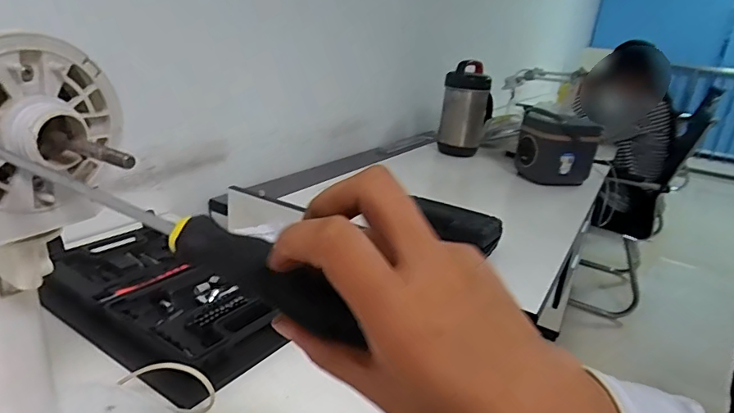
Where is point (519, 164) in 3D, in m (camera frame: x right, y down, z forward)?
(0.460, -0.127, 1.428)

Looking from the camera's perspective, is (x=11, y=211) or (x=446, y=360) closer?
(x=446, y=360)

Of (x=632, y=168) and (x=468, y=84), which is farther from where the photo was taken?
(x=632, y=168)

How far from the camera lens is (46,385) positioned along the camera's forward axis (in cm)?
35.5

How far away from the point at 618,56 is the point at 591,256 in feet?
3.644

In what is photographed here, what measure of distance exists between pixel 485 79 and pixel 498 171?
0.323 metres

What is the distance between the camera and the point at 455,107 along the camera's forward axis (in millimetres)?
1542

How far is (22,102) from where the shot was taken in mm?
244

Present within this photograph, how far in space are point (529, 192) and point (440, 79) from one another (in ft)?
1.581

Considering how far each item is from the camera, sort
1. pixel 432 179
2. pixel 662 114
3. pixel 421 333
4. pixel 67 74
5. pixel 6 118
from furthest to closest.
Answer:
1. pixel 662 114
2. pixel 432 179
3. pixel 67 74
4. pixel 6 118
5. pixel 421 333

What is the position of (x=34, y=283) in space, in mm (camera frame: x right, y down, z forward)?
(-207, 48, 296)

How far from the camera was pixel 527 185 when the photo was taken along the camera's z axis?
146.0 cm

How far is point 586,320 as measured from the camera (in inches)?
80.49

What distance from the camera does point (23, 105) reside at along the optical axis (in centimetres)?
24.3

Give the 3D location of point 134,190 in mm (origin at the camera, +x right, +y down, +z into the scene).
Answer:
(-402, -28, 820)

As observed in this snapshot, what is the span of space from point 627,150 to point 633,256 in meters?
0.578

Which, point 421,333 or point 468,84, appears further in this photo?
point 468,84

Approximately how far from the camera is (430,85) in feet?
5.340

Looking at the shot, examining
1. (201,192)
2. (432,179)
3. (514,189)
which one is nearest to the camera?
(201,192)

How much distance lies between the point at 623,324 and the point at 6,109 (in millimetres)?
2291

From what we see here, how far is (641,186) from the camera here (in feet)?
6.560

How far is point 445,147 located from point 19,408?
143.4 centimetres

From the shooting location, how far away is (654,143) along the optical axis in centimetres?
197.1
